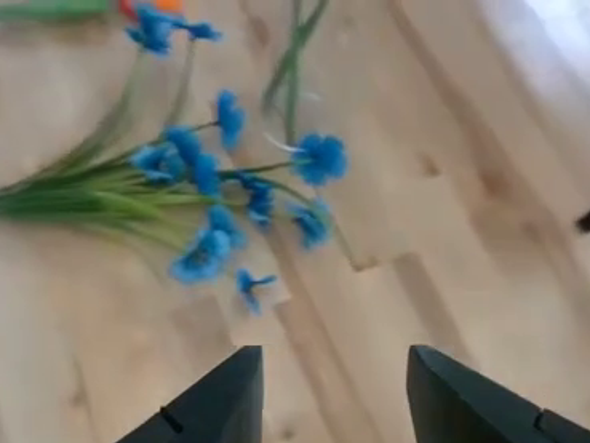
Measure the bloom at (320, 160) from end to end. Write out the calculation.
True size ≈ 3.5 cm
Opposite edges: (293, 160), (346, 160)
Apparent size = 346 − 293 = 53 px
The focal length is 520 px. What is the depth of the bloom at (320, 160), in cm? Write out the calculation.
Distance from the camera = focal length × true size / apparent size = 520 × 3.5 / 53 = 34.3 cm
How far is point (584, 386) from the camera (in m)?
0.317
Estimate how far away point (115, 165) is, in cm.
33.6
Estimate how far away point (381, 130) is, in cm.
36.9
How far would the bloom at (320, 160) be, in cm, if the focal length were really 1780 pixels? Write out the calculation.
Distance from the camera = focal length × true size / apparent size = 1780 × 3.5 / 53 = 117.5 cm
